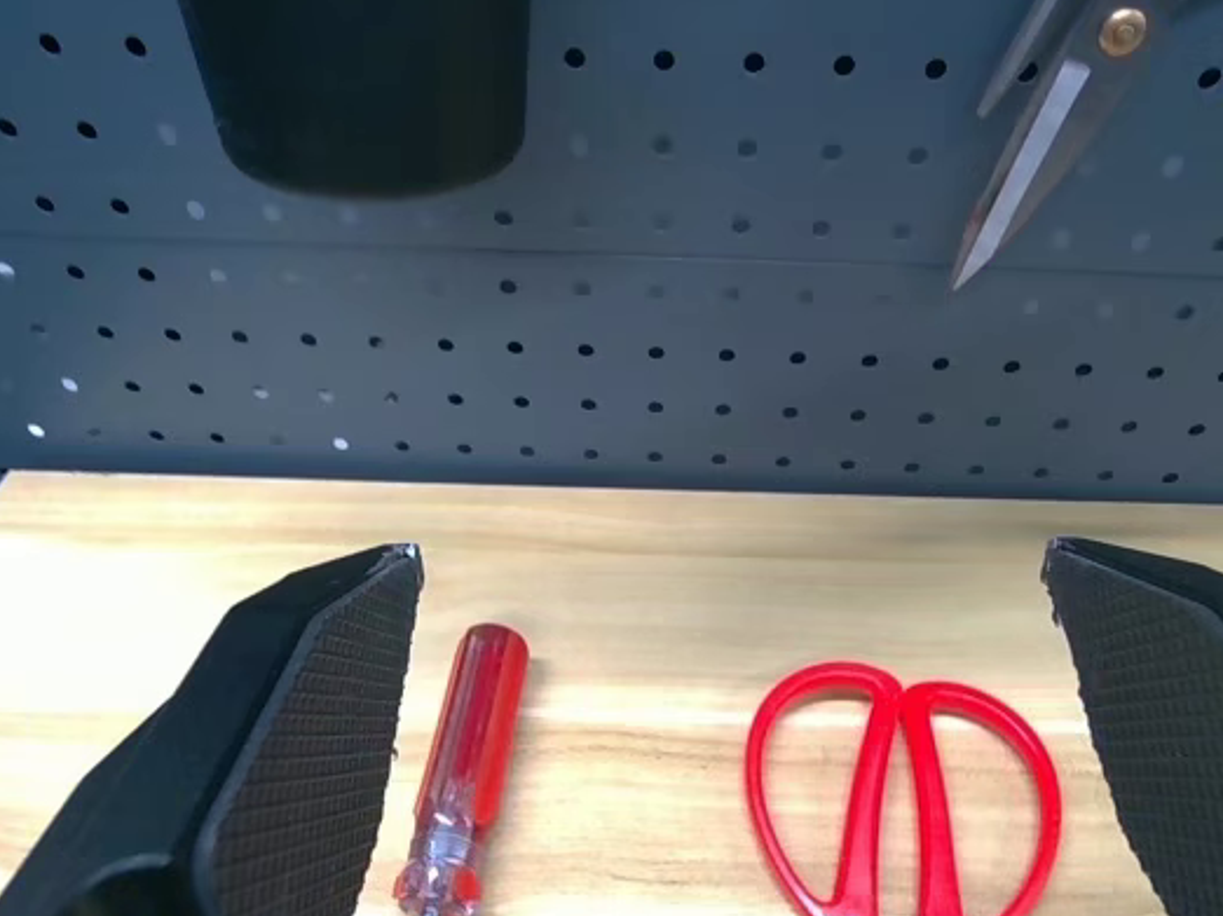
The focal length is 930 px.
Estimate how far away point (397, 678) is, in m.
0.097
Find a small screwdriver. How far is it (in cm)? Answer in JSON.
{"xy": [436, 886], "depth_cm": 22.1}
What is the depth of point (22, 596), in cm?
31.0
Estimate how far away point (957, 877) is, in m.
0.239
